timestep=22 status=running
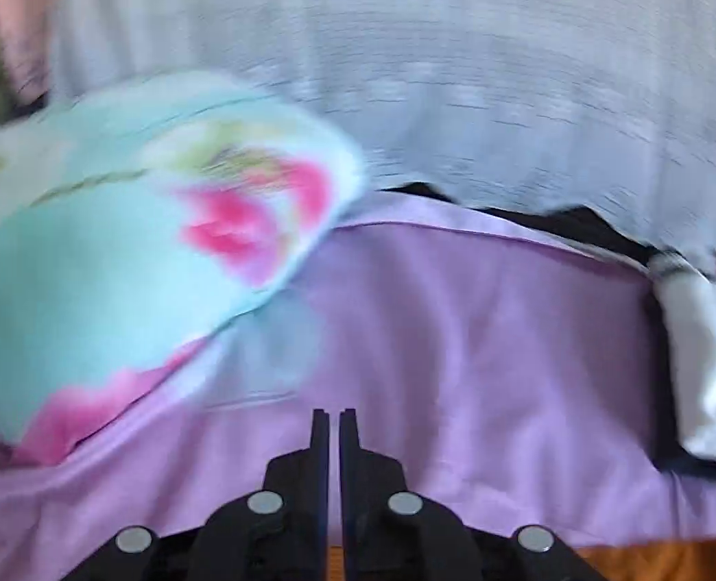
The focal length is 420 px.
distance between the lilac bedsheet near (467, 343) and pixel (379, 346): 7.5 cm
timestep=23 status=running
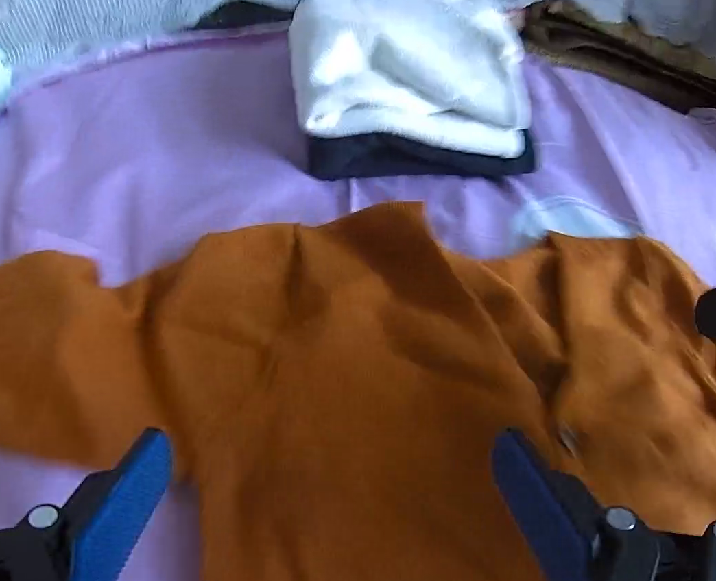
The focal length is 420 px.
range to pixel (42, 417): 13.8 cm
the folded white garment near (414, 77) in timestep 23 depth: 25.9 cm
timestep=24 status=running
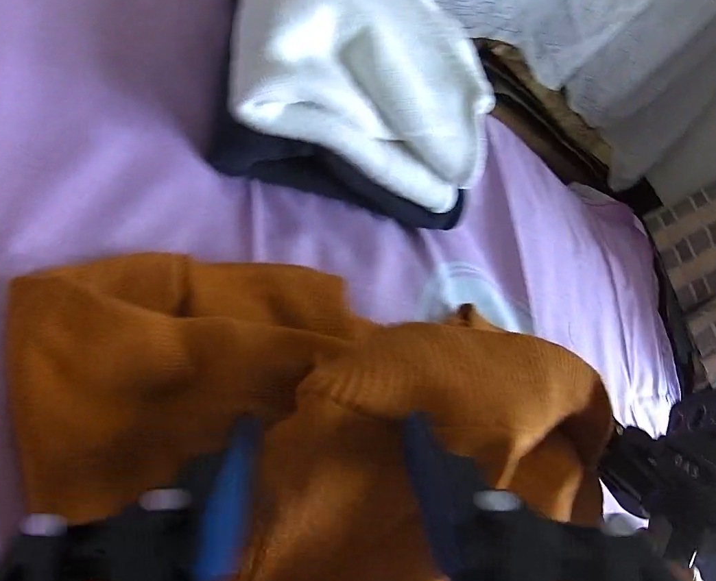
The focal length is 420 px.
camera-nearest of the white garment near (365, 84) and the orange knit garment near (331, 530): The orange knit garment
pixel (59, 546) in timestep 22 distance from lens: 16.6 cm
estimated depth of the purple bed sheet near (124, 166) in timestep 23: 26.6 cm
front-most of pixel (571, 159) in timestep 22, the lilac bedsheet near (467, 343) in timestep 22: The lilac bedsheet near (467, 343) in timestep 22
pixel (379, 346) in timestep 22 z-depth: 33.3 cm
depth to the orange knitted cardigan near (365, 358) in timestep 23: 17.8 cm
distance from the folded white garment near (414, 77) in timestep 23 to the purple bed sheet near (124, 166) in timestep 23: 21.5 cm
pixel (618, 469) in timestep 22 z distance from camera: 26.7 cm
